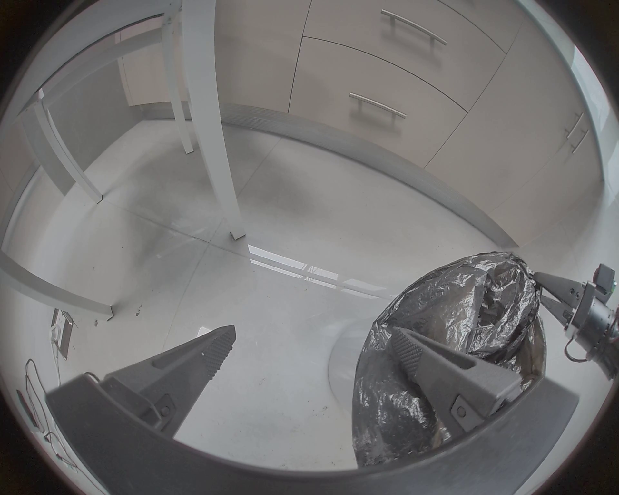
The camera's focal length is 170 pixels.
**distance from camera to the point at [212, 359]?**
around 2.7 inches

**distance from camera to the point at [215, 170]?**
around 7.0 inches

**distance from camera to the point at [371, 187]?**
around 19.7 inches

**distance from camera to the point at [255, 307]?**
around 11.0 inches

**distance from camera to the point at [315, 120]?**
around 16.2 inches

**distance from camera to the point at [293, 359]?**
around 9.9 inches

